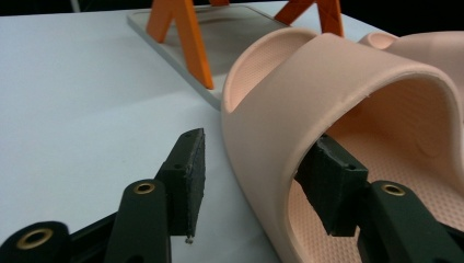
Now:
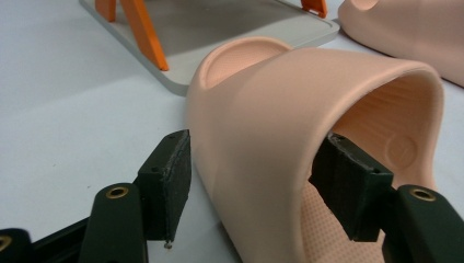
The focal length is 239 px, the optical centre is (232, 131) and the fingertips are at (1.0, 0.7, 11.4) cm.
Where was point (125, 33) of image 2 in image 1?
[173, 53]
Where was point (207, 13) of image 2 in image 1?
[241, 40]
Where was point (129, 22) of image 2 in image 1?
[181, 44]
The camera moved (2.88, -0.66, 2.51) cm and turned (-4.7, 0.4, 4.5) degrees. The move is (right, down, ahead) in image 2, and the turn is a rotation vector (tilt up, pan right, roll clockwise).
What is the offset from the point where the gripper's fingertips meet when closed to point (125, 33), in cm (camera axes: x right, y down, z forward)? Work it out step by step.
In image 1: (173, 53)
Lens distortion: small
Corrected for the turn = (173, 53) rotated by (4.7, -0.4, -4.5) degrees = (162, 36)
Shift in x = 162 - 125 = 37 px
Pixels from centre = 162 - 232 = -70 px
Depth = (focal length × move right - pixels from centre × move ahead) / shift = (239 × 2.88 - (-70) × 2.51) / 37 = (688.32 - (-175.7)) / 37 = 864.02 / 37 = 23.4 cm
Right of the camera ≈ -10.6 cm
Down from the camera ≈ -9.7 cm
From the fingertips = (right, down, depth) - fingertips = (-10.6, -9.7, 23.4) - (1.0, 0.7, 11.4) = (-11.6, -10.4, 12.0) cm
Would closing now pinch that exact spot? no
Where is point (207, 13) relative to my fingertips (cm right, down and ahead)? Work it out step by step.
In image 1: (241, 40)
Lens distortion: small
Corrected for the turn = (241, 40) rotated by (4.7, -0.4, -4.5) degrees = (231, 16)
Shift in x = 231 - 207 = 24 px
Pixels from centre = 231 - 232 = -1 px
Depth = (focal length × move right - pixels from centre × move ahead) / shift = (239 × 2.88 - (-1) × 2.51) / 24 = (688.32 - (-2.51)) / 24 = 690.83 / 24 = 28.8 cm
Right of the camera = (x - centre x) × depth / focal length = (207 - 232) × 28.8 / 239 = -3.0 cm
Down from the camera = (y - centre y) × depth / focal length = (13 - 131) × 28.8 / 239 = -14.2 cm
From the fingertips = (right, down, depth) - fingertips = (-3.0, -14.2, 28.8) - (1.0, 0.7, 11.4) = (-4.0, -14.9, 17.4) cm
Would closing now pinch that exact spot? no
